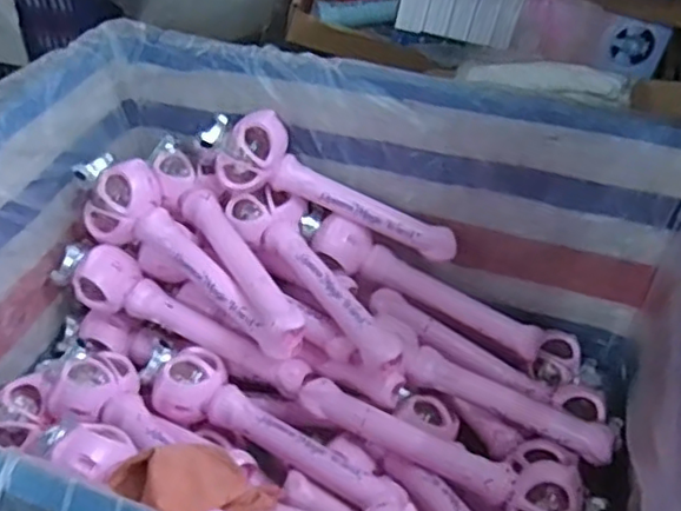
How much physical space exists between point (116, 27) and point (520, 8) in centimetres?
52.5

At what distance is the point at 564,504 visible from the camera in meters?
0.754

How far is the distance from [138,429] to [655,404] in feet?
1.838

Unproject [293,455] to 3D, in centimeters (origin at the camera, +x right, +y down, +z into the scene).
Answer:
(-5.4, 23.4, 82.2)

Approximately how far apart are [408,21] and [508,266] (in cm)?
34.5

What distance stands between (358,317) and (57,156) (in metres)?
0.434

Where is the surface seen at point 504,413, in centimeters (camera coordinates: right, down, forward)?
(20.5, 19.8, 88.3)

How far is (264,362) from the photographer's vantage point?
2.919 feet

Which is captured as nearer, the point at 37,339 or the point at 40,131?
the point at 40,131

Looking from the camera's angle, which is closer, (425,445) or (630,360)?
(425,445)

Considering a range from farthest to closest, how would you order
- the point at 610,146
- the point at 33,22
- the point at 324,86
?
the point at 33,22, the point at 324,86, the point at 610,146

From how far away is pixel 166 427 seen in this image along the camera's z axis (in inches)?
31.83

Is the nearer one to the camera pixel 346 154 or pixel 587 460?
pixel 587 460

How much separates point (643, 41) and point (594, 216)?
23.6 cm

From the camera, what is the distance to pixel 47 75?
862 millimetres

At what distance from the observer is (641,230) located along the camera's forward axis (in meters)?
0.850

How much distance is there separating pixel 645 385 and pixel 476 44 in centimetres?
47.3

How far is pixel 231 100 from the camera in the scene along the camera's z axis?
96.0 centimetres

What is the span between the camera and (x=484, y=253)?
953 millimetres

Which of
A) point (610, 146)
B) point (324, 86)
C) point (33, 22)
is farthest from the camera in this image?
point (33, 22)

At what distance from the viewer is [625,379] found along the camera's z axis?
94.7cm

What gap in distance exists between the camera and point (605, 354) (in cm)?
97.4

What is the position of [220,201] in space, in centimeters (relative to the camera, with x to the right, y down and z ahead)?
(-16.3, -7.3, 96.9)
